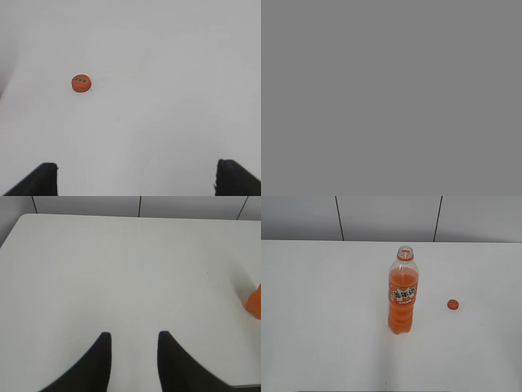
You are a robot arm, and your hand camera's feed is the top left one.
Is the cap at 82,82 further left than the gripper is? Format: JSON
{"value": true}

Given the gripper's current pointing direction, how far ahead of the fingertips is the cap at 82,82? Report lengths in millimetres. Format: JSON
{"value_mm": 358}

